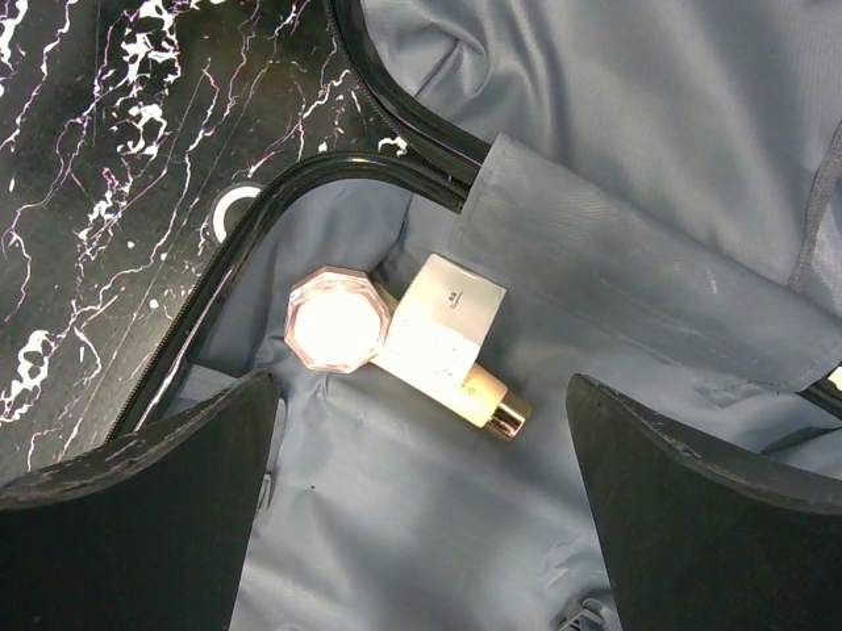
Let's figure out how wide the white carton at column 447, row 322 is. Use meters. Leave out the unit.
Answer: 0.055
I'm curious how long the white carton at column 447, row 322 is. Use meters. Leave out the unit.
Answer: 0.088
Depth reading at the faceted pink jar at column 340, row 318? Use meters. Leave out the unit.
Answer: 0.323
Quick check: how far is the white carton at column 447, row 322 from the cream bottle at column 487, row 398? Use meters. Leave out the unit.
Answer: 0.067
